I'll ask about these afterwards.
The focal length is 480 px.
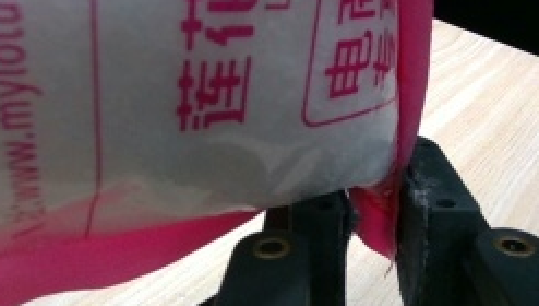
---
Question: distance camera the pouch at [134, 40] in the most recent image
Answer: about 5.2cm

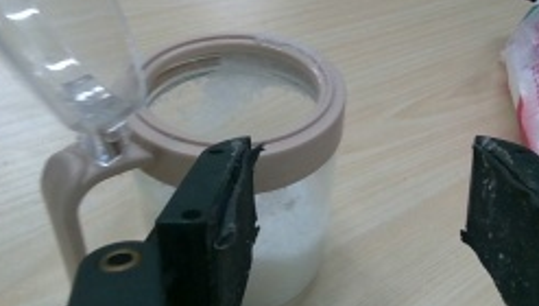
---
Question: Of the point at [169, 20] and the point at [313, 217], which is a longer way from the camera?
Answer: the point at [169, 20]

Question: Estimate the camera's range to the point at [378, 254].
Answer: about 22.6cm

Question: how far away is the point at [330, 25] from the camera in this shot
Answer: about 41.4cm

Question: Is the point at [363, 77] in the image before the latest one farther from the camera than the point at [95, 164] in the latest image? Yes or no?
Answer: no

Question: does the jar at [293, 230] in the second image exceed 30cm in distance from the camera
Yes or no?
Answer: no

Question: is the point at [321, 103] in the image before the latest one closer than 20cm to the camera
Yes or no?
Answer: yes

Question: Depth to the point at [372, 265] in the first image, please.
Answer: about 18.2cm

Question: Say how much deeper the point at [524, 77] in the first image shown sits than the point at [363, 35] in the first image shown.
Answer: about 24.2cm

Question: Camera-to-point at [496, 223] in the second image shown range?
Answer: about 8.7cm

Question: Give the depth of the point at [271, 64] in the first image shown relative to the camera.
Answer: about 6.1cm

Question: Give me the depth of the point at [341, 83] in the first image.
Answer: about 6.7cm

